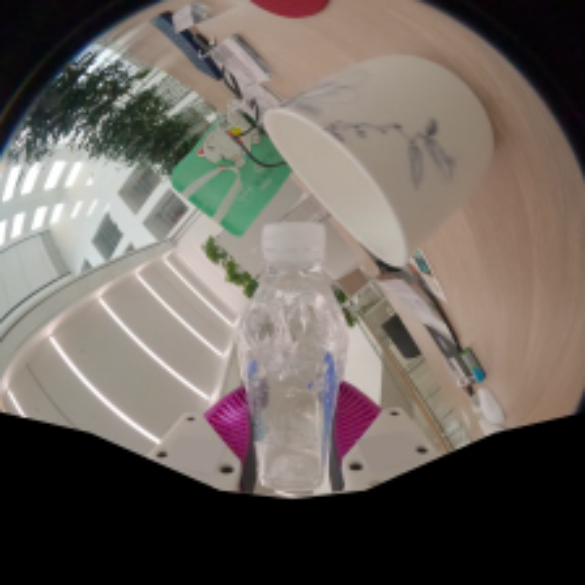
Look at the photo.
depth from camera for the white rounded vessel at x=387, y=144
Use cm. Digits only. 6
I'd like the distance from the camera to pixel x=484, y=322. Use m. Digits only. 0.23
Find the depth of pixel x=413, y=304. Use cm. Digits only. 49
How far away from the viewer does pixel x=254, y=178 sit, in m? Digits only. 0.50
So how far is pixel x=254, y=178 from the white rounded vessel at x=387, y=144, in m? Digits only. 0.51
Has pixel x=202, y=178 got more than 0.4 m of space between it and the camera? yes
